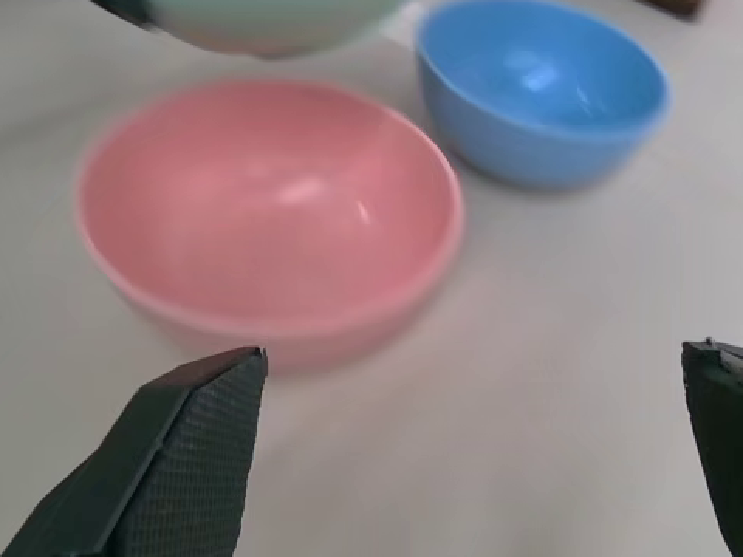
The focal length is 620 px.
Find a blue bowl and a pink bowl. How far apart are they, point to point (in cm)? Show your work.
Blue bowl: pixel (540, 93), depth ≈ 35.9 cm
Pink bowl: pixel (282, 217), depth ≈ 27.6 cm
Gap across the image ≈ 15.7 cm
Depth gap = 35.9 - 27.6 = 8.3 cm
Straight-line distance = sqrt(gap across the image^2 + depth gap^2) = sqrt(15.7^2 + 8.3^2) = 17.8 cm
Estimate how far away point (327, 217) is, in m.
0.279
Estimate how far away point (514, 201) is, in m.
0.313
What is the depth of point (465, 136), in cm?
29.1
